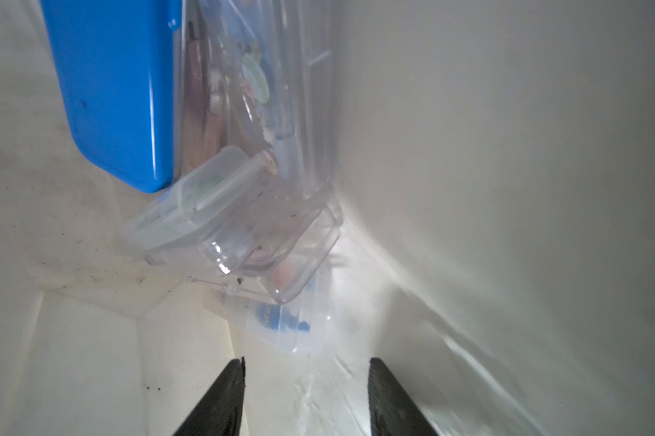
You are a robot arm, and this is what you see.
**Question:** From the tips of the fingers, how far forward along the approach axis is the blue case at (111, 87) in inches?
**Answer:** 1.7 inches along the approach axis.

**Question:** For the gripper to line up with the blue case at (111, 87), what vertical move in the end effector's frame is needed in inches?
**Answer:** Shift 3.5 inches up to line up.

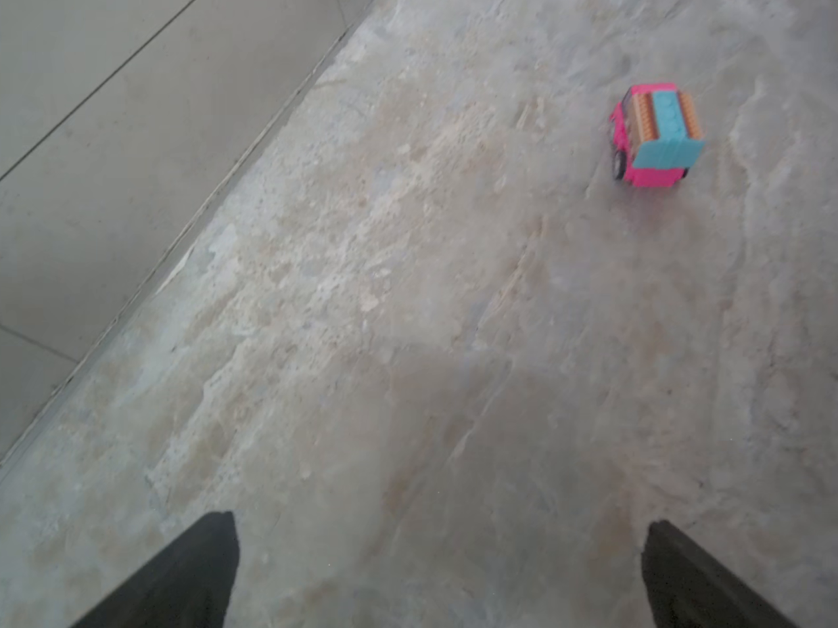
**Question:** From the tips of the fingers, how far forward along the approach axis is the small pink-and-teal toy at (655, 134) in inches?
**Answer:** 4.9 inches along the approach axis.

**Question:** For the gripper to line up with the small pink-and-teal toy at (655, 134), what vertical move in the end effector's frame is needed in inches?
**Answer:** Shift 2.0 inches up to line up.

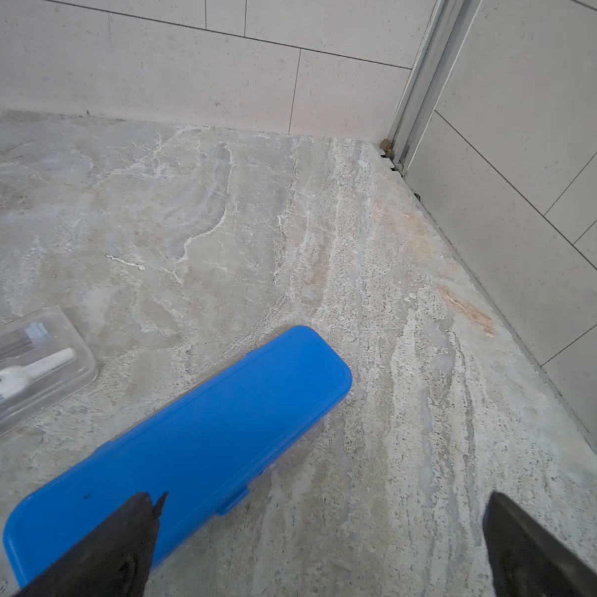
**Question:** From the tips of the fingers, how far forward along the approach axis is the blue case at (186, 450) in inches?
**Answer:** 1.8 inches along the approach axis.

